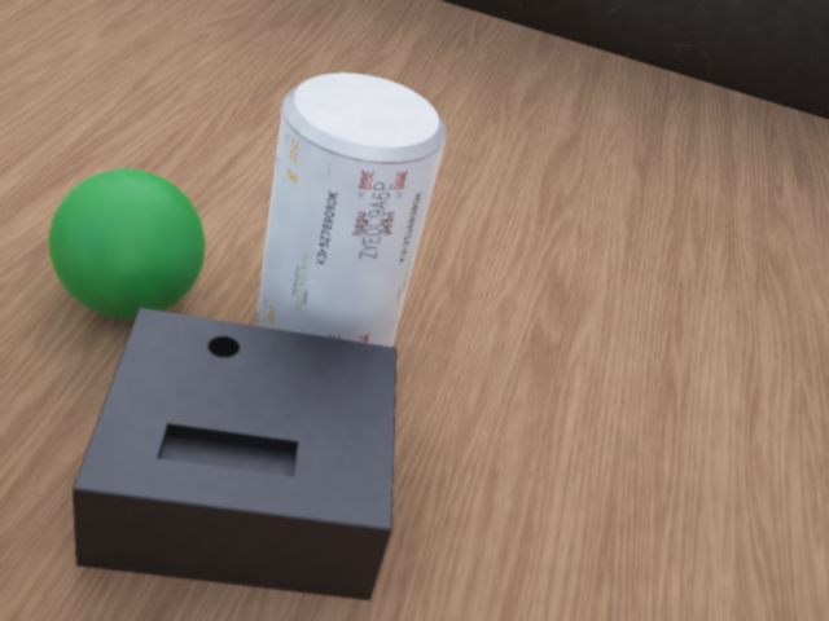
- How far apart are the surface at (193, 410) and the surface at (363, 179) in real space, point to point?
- 106 millimeters.
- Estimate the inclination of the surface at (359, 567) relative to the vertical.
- 0 deg.
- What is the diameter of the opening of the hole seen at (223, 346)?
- 12 millimeters.
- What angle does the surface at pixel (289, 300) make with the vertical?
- 0 deg.
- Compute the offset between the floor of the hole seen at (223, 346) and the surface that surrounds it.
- 9 millimeters.
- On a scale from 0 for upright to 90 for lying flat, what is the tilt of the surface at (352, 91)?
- 90 deg.
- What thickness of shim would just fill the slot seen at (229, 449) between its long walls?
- 16 millimeters.
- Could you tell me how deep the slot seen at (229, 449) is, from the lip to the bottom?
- 6 millimeters.
